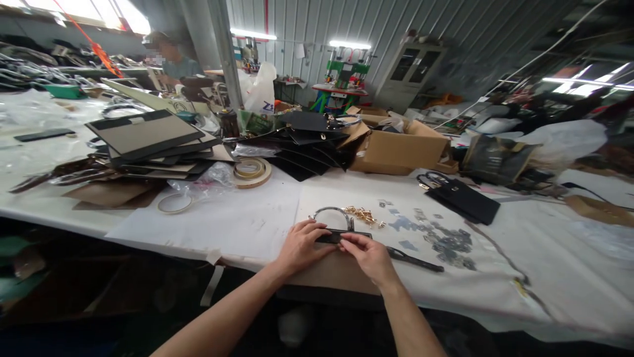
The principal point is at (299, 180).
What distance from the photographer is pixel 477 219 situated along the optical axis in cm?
59.1

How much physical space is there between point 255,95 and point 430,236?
3.563ft

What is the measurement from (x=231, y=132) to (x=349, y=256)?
34.08 inches

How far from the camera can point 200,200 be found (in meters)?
0.479

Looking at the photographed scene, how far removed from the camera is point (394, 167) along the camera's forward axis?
0.688 metres

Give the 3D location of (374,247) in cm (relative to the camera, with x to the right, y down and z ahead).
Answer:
(16.5, 19.6, 34.2)

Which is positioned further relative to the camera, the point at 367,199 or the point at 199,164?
the point at 367,199

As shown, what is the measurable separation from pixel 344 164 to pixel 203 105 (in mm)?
905

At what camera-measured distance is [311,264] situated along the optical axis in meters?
0.344

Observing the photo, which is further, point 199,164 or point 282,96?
point 282,96

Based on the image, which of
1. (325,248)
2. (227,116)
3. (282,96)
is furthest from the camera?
(282,96)

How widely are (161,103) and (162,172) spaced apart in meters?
0.801

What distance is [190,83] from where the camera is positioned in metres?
0.841

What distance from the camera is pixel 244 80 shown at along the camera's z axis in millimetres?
765

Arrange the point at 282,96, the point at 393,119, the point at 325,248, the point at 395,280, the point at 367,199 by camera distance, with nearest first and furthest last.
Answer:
the point at 395,280
the point at 325,248
the point at 367,199
the point at 393,119
the point at 282,96

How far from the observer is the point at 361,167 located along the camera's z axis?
68.6cm

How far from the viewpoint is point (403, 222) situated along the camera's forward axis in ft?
1.718

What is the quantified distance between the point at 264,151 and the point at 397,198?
616 millimetres

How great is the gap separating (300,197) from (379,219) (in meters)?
0.282

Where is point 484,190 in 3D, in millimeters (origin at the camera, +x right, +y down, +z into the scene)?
(928, 68, 779)

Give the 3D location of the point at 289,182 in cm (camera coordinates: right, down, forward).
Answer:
(-3.8, 1.7, 61.3)

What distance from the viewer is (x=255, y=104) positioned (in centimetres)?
83.1
